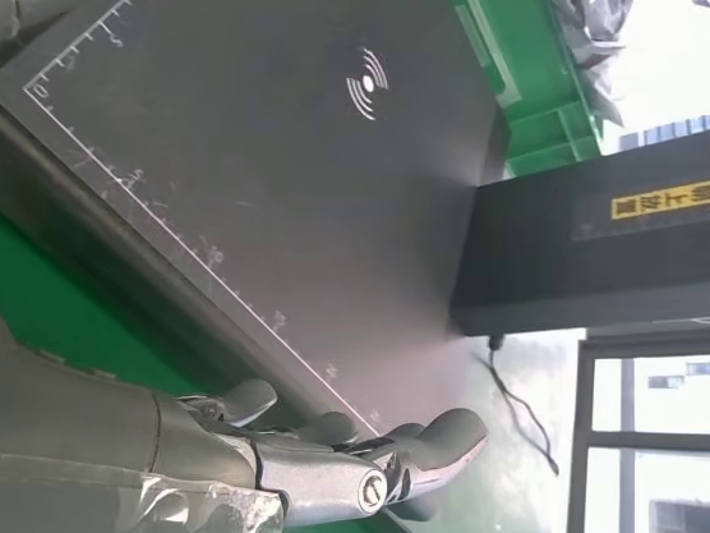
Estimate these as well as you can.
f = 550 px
- So which is further, pixel [604, 523] or pixel [561, 122]?
A. pixel [561, 122]
B. pixel [604, 523]
- B
- What is the distance between the camera and pixel [170, 194]?
A. 23.9cm
B. 13.7cm
C. 7.8cm
- A
- Depth-wise, pixel [536, 108] or pixel [146, 9]: which comes first?
A. pixel [536, 108]
B. pixel [146, 9]
- B
- Determine whether pixel [308, 284] or pixel [708, 451] is closer to the camera.
A. pixel [708, 451]
B. pixel [308, 284]
- B
